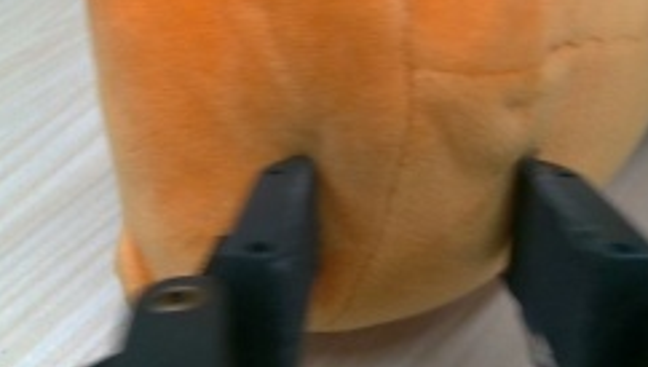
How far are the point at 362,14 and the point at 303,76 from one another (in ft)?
0.044

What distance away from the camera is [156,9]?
0.094 m

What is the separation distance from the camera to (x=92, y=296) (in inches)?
6.85

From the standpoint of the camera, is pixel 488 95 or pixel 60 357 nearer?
pixel 488 95

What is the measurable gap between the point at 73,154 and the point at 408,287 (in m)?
0.154

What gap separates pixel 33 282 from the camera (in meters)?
0.181

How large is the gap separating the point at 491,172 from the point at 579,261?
25mm

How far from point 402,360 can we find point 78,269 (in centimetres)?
10.2

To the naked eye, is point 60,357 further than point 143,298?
Yes

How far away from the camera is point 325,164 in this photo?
9.6 centimetres

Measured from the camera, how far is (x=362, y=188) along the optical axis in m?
0.094

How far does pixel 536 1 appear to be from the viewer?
0.343 feet

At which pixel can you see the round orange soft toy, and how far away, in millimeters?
(376, 57), 86 millimeters

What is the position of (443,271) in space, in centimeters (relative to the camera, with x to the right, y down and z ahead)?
(2.2, 1.6, 10.6)

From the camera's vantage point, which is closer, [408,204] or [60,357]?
[408,204]

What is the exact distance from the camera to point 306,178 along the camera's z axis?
0.306ft

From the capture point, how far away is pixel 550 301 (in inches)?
3.33

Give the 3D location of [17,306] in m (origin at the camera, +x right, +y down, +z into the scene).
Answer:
(-0.089, 0.036, 0.177)
